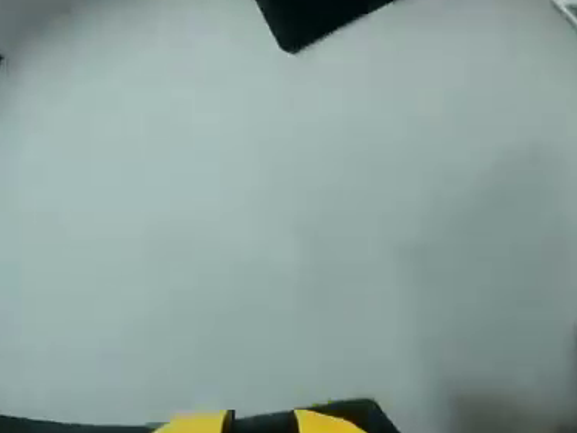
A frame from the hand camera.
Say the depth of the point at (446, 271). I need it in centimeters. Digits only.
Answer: 66.9
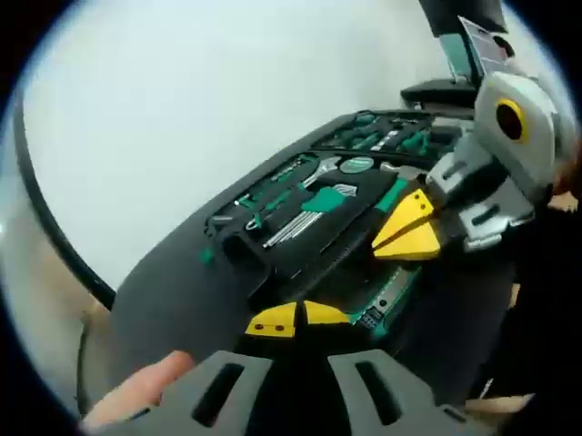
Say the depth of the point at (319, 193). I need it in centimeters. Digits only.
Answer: 25.9
